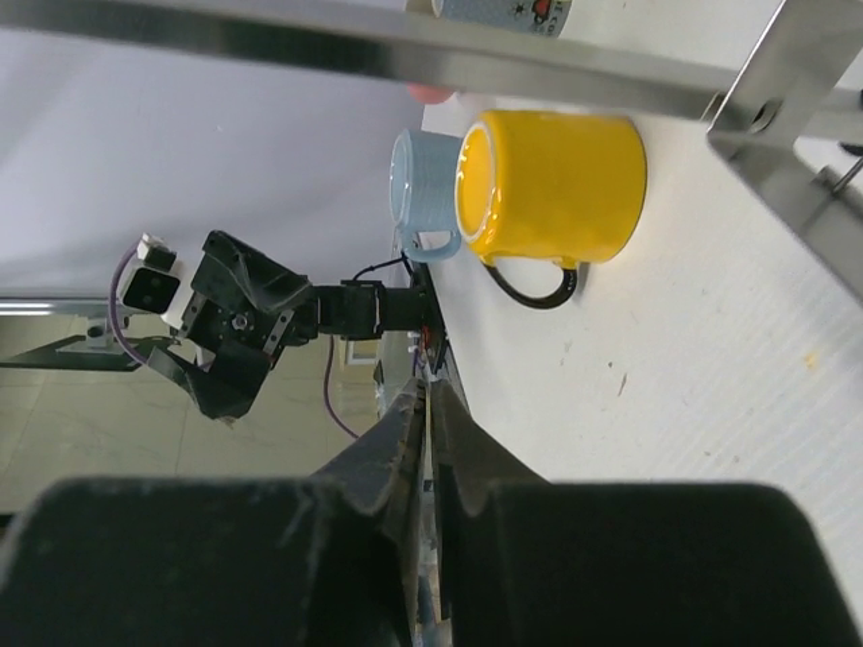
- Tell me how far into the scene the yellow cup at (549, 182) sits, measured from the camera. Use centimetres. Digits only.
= 27.4
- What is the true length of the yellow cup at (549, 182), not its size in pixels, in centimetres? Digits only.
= 11.1
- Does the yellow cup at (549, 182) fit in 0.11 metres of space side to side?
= Yes
